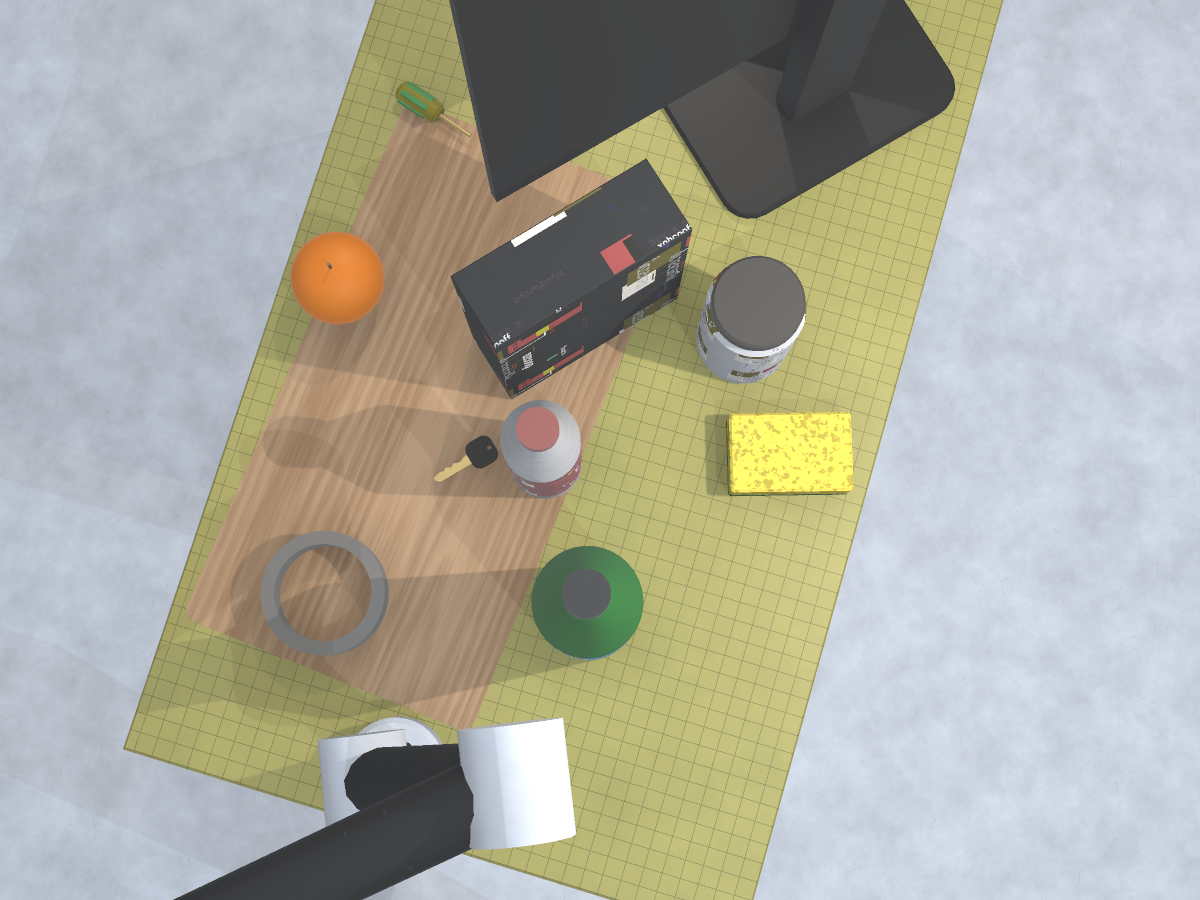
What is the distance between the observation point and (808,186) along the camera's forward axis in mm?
1289

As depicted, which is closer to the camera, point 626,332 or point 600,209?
point 600,209

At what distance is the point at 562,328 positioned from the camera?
44.65 inches

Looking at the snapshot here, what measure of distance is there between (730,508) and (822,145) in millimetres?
309

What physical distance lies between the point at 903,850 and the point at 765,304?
117.0 centimetres

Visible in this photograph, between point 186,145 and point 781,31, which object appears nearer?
point 781,31

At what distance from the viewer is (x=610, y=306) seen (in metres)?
1.160

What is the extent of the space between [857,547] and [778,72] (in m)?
0.972

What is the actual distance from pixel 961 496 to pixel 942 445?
0.074 m

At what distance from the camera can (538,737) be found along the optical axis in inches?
33.27

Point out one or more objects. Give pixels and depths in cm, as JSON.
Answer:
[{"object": "bottle", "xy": [542, 448], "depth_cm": 108.4}]

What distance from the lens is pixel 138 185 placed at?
2210 millimetres

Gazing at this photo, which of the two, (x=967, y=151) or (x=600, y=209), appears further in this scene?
(x=967, y=151)

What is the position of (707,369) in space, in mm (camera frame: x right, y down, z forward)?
(87, -65, 1276)

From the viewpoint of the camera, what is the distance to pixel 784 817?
6.861 feet

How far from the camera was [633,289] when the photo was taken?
115.2cm

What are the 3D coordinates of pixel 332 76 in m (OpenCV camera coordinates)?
(-0.380, -0.530, 2.233)

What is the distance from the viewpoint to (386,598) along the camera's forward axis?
1.237 m
